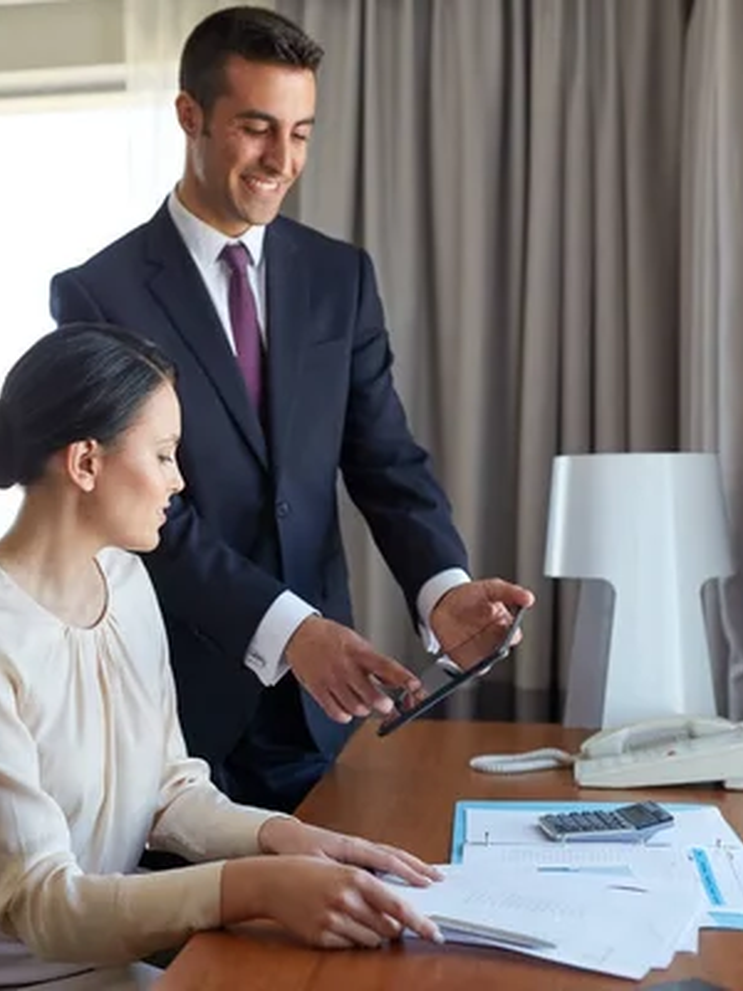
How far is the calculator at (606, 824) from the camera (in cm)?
145.8
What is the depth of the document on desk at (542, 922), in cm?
117.2
